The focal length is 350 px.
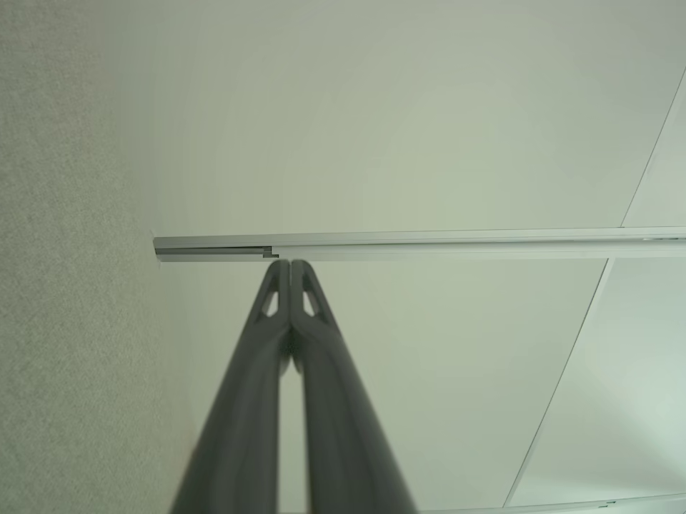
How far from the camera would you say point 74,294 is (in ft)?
0.715

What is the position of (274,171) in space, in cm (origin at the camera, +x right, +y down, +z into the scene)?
(-11.9, -15.0, 59.7)

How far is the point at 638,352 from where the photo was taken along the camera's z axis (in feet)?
2.875

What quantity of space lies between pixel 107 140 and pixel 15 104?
105 millimetres

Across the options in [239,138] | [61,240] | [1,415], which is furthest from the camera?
[239,138]

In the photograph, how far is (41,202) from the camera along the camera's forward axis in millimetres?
188

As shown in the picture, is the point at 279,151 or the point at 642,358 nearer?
the point at 279,151

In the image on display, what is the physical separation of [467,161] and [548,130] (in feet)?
0.455

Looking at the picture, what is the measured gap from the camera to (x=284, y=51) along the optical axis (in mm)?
520

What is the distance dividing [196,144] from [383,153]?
320mm

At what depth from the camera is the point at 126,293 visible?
296 mm

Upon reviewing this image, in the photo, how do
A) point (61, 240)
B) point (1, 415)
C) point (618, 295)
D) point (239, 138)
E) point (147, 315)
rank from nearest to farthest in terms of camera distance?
point (1, 415)
point (61, 240)
point (147, 315)
point (239, 138)
point (618, 295)

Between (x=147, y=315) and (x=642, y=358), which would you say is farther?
(x=642, y=358)

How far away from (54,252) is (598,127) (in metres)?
0.781

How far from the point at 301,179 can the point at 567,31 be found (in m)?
0.471

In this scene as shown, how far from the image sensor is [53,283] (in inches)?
7.76

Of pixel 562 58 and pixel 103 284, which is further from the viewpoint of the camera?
pixel 562 58

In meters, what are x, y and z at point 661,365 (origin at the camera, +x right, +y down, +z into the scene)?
(0.749, 0.256, 0.896)

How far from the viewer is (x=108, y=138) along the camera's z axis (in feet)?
0.884

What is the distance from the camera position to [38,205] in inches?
7.31

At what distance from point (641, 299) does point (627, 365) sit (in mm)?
180

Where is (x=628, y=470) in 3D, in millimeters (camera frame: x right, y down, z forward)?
(791, 596, 1044)

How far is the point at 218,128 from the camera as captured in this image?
0.554 m
